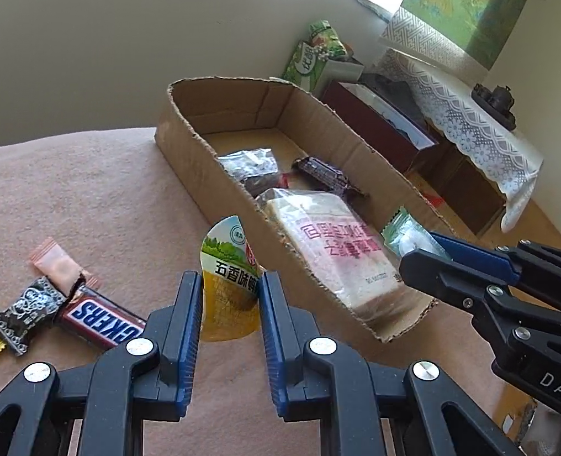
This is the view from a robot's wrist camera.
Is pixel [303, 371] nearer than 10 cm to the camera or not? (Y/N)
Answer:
Y
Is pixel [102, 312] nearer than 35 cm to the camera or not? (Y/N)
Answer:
Y
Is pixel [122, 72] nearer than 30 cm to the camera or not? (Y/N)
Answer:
N
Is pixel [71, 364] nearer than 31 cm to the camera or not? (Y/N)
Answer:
Y
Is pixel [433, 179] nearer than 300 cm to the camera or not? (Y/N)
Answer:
Y
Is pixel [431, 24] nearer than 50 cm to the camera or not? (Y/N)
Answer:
N
